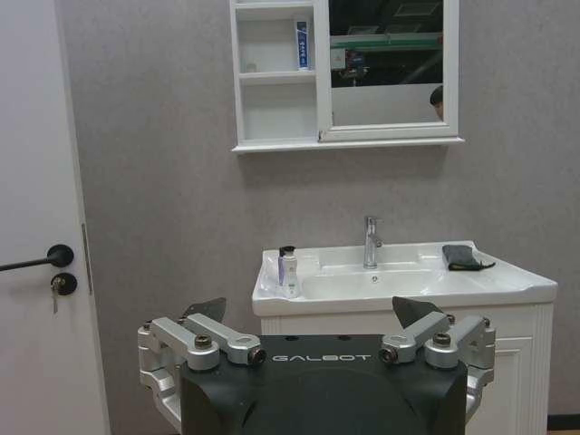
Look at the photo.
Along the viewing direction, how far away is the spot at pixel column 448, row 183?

4.4 feet

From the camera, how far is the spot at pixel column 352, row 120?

4.1 feet

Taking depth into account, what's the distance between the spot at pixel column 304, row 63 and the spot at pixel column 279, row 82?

0.4 feet

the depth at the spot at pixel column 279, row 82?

4.2 feet

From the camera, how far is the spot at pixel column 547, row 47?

4.2 feet

